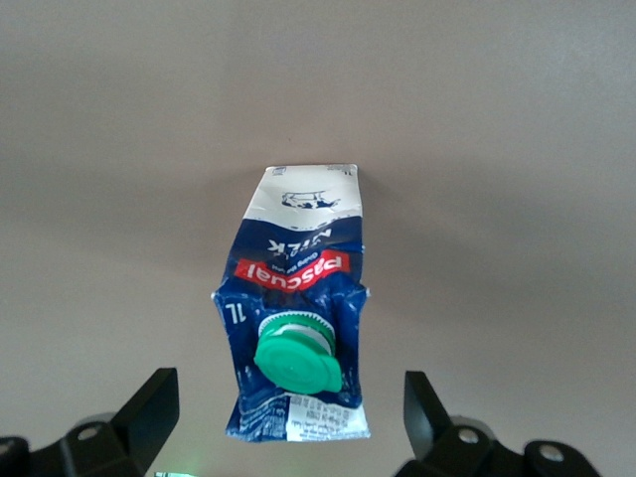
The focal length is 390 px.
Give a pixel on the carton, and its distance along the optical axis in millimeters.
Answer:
(297, 318), 146 millimeters

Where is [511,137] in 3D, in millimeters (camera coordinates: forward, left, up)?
(299, -149, 80)

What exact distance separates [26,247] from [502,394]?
0.503m

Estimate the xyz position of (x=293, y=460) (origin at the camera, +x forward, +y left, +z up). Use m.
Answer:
(0.476, 0.033, -0.275)

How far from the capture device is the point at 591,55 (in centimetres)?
27.3

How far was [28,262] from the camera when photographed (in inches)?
14.17

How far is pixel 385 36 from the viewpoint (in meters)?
0.271

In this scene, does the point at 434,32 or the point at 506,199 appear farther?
the point at 506,199

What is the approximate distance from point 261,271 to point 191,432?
0.383 metres

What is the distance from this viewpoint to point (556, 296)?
14.23 inches

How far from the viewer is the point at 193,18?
26.9 cm

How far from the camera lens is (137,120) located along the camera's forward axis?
300mm

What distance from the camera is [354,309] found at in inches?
5.80

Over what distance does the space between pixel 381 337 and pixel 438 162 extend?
0.597 feet

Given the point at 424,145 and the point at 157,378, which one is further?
the point at 424,145

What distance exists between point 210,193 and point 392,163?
153mm

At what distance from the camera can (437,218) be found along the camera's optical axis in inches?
12.98

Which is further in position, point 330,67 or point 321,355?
point 330,67
